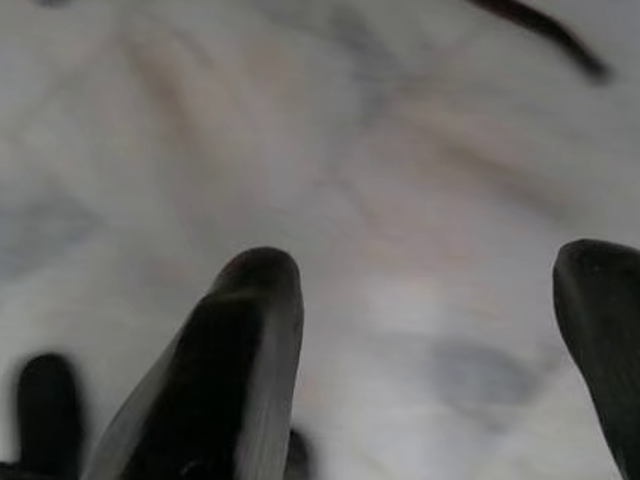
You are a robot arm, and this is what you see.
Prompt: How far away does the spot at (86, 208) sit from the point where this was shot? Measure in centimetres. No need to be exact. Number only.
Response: 65

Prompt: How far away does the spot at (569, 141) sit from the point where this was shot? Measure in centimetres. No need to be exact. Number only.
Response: 73

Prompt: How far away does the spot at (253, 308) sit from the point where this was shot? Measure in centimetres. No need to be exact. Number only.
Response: 7

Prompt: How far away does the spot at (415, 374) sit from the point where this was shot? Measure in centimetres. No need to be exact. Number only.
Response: 63

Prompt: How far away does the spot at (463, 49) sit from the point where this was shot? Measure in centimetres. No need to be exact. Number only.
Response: 73

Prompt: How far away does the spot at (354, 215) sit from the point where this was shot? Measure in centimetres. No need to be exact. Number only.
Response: 66

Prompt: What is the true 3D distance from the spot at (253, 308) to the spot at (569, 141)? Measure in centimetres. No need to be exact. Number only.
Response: 74

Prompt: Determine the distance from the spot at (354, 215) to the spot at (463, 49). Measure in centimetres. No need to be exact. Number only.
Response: 26

